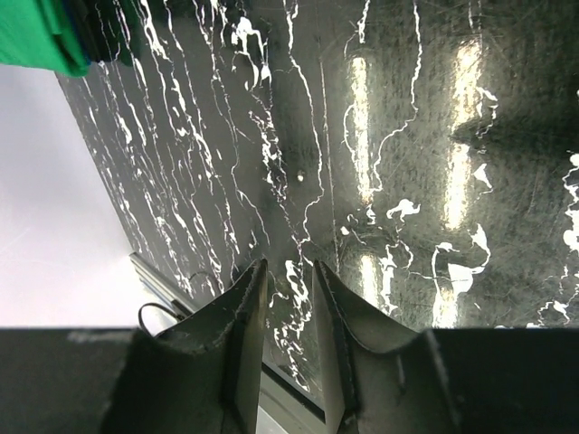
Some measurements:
The green cloth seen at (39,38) within 90 centimeters of the fingers' ends? Return a boolean. True
